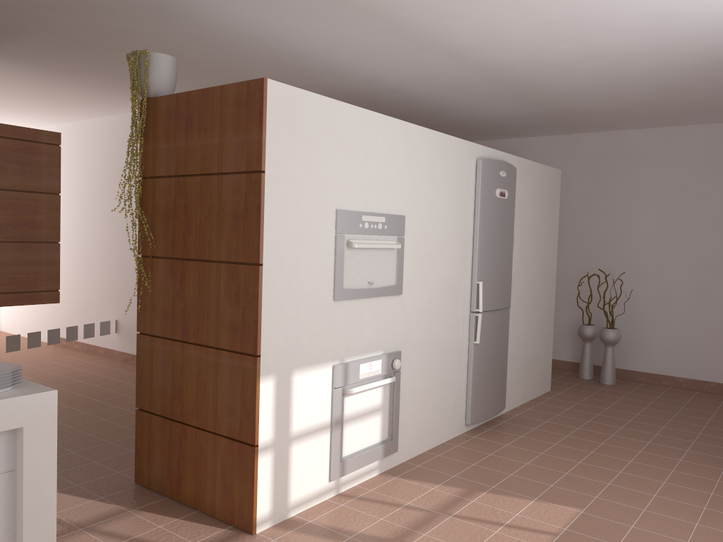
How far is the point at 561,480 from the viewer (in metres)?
3.53

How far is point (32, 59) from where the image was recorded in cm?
436

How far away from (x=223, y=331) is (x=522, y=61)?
259 cm

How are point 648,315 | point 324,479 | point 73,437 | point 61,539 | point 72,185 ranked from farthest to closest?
point 72,185
point 648,315
point 73,437
point 324,479
point 61,539

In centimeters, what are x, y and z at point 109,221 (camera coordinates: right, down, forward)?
(-260, -51, 646)

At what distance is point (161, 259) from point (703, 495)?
10.3 feet

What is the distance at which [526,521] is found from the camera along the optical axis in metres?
2.99

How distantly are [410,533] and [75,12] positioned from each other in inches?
125

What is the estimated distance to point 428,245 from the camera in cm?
384

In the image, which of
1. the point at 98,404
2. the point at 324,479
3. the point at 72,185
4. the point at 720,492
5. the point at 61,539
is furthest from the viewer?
the point at 72,185

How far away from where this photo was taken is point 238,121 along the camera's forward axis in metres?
2.77

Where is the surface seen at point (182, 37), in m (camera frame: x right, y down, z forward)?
(-1.07, -1.40, 3.75)

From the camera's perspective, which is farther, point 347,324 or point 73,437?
point 73,437

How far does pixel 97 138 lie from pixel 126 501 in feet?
15.0

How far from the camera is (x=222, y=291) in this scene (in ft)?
9.37

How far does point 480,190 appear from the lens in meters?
4.26

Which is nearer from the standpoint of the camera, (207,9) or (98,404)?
(207,9)

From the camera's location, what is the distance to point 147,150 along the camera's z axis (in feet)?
10.4

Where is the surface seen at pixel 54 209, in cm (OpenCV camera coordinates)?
(-215, -43, 438)

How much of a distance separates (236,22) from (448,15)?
3.83ft

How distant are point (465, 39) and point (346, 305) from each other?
5.61 ft

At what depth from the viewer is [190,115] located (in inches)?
117

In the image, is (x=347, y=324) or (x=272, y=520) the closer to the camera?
(x=272, y=520)
